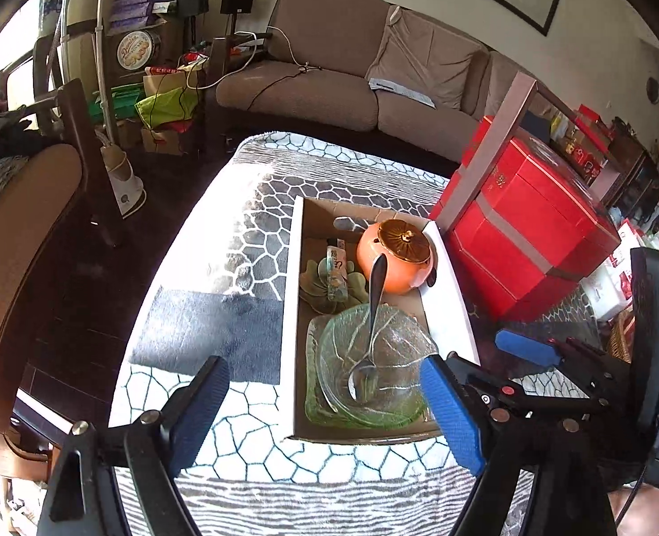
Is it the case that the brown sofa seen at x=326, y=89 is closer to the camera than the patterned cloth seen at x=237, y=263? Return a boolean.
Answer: False
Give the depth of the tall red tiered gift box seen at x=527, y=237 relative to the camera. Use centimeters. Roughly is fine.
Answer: Roughly 26 cm
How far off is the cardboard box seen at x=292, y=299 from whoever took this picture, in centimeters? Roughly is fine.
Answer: Roughly 23 cm
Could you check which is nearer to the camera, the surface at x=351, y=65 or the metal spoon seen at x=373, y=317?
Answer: The metal spoon seen at x=373, y=317
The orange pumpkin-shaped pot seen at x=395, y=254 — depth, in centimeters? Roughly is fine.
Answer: Roughly 28 cm
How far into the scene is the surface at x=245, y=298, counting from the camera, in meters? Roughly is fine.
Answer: Roughly 0.29 m
